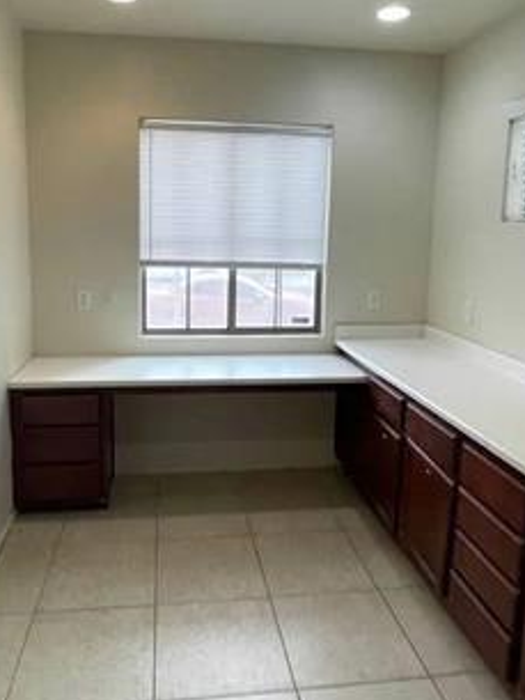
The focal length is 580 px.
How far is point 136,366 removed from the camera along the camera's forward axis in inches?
132

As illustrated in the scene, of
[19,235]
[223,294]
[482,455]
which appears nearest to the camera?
[482,455]

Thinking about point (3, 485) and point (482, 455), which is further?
point (3, 485)

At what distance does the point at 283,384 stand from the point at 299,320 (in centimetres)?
73

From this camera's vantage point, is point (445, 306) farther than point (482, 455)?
Yes

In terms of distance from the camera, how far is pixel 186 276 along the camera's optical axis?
357 cm

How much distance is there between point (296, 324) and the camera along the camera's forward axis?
148 inches

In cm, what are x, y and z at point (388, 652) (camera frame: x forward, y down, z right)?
(230, 112, 46)

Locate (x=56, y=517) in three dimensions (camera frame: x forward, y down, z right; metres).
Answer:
(3.14, 0.89, -1.12)

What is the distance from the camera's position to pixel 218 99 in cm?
331

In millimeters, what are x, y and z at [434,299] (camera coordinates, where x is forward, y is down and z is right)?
(3732, -340, 1079)

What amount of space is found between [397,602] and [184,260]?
2132 mm

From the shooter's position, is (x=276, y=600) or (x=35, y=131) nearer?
(x=276, y=600)

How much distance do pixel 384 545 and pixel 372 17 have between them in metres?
2.70

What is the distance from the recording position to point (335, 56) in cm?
342

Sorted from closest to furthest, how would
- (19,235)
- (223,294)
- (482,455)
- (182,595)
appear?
(482,455) < (182,595) < (19,235) < (223,294)

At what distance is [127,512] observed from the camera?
10.6 feet

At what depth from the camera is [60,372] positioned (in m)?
3.12

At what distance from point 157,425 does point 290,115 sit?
2.08 meters

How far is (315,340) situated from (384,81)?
166 centimetres

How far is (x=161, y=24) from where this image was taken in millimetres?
2988

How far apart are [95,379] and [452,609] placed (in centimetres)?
194

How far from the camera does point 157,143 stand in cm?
332
